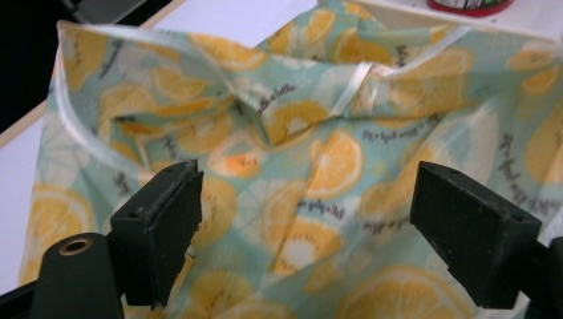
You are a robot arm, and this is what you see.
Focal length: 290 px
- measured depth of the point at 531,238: 0.06 metres
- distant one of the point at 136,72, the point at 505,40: the point at 136,72
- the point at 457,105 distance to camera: 0.14 metres
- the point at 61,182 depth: 0.13 metres
